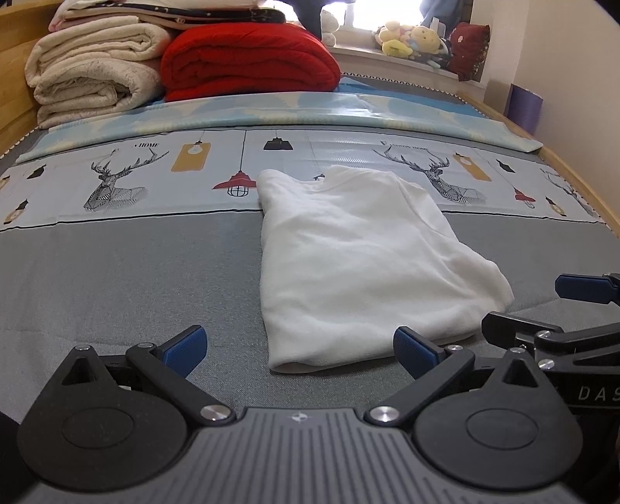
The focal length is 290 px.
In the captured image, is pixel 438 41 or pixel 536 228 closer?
pixel 536 228

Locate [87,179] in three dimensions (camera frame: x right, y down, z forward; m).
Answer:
(-0.423, -0.156, 0.432)

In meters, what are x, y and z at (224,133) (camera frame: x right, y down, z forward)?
(-0.172, -0.274, 0.572)

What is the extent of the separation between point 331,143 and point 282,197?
0.995ft

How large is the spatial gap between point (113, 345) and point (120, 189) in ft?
0.982

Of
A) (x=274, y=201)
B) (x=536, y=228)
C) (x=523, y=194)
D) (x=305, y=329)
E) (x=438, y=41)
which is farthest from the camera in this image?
(x=438, y=41)

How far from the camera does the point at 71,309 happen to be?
0.246 m

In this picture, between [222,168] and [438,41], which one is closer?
[222,168]

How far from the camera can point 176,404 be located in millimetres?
64

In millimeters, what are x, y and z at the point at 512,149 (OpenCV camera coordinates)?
(722, -381, 756)

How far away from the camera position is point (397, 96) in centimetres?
97.9

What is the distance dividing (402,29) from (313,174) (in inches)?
54.88

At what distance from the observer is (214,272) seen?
0.302 metres

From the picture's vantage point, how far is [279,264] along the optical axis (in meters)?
0.265

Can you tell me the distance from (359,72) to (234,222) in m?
1.254

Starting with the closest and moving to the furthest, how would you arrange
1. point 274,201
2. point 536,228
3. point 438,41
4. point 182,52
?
point 274,201 → point 536,228 → point 182,52 → point 438,41

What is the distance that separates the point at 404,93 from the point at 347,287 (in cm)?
116.0

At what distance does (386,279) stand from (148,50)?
3.158 feet

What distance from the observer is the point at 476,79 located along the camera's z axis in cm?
116.7

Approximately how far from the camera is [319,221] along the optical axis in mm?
302

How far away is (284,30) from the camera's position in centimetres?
68.9

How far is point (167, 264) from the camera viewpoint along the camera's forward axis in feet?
0.999

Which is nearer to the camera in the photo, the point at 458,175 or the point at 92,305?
the point at 92,305
